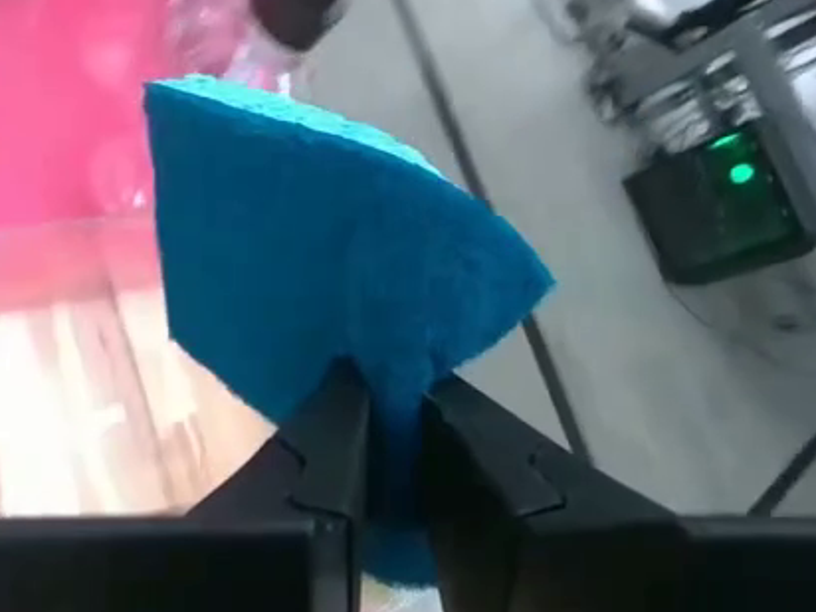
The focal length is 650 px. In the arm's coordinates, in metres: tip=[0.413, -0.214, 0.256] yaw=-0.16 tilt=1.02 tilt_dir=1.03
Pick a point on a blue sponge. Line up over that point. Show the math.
Blue sponge: at (325, 262)
Going straight down, the gripper lands at: (392, 385)
Error right in the picture ~ -0.019 m
Error up in the picture ~ 0.013 m
Picture right, in the arm's axes = (cos(yaw), sin(yaw)) = (cos(-0.16), sin(-0.16)) = (0.987, -0.159)
Picture up, in the arm's axes = (-sin(yaw), cos(yaw)) = (0.159, 0.987)
Move = error right * picture right + error up * picture up = -0.019 * (0.987, -0.159) + 0.013 * (0.159, 0.987) = (-0.017, 0.016) m
Goal = tip + move = (0.413, -0.214) + (-0.017, 0.016) = (0.396, -0.198) m
Length of the move = sqrt((-0.017)**2 + 0.016**2) = 0.023 m
Lined up already (within 0.02 m)? 0.023 >= 0.02, so no
